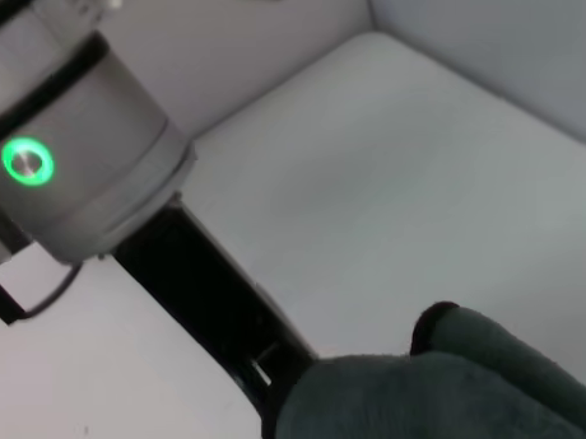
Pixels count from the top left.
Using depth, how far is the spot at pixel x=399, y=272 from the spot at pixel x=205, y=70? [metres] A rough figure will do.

0.29 m

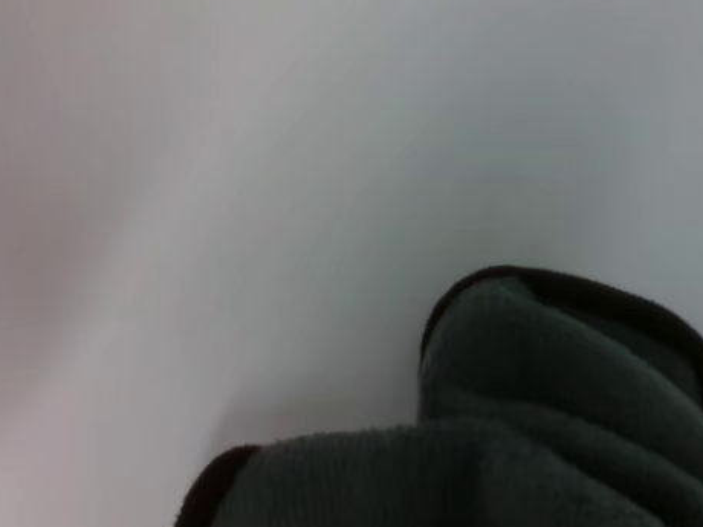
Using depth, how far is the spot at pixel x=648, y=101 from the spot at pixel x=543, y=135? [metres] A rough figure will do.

0.03 m

